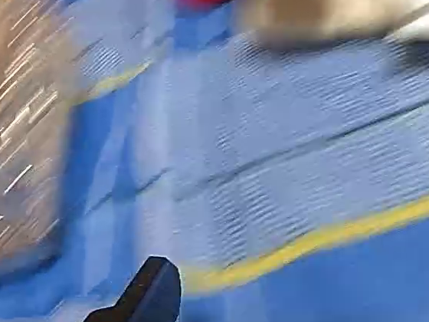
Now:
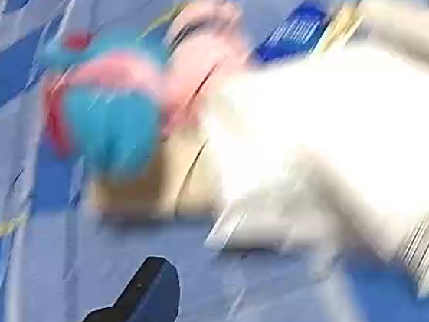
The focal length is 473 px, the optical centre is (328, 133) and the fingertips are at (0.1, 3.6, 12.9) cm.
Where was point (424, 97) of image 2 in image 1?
out of view
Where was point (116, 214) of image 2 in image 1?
[275, 40]
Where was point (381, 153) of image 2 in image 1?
out of view
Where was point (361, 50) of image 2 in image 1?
out of view
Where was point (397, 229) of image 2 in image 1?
out of view
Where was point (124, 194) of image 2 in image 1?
[289, 14]
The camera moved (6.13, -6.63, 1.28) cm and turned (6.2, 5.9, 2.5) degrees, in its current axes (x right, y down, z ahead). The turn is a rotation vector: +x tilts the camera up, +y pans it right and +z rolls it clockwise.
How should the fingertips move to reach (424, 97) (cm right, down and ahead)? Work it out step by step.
Same point in image 1: out of view, so can't triangulate
Depth by eye ≈ 20.9 cm
Right of the camera = (x - centre x) · depth / focal length = (424 - 328) · 20.9 / 473 = 4.2 cm
Down from the camera = (y - centre y) · depth / focal length = (97 - 133) · 20.9 / 473 = -1.6 cm
Offset = (right, down, depth) - fingertips = (4.2, -1.6, 20.9) - (0.1, 3.6, 12.9) = (4.1, -5.2, 8.0) cm
Between the fingers? no
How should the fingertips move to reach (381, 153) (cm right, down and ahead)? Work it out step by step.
Same point in image 1: out of view, so can't triangulate
Depth by eye ≈ 18.2 cm
Right of the camera = (x - centre x) · depth / focal length = (381 - 328) · 18.2 / 473 = 2.0 cm
Down from the camera = (y - centre y) · depth / focal length = (153 - 133) · 18.2 / 473 = 0.8 cm
Offset = (right, down, depth) - fingertips = (2.0, 0.8, 18.2) - (0.1, 3.6, 12.9) = (1.9, -2.8, 5.3) cm
Between the fingers? no
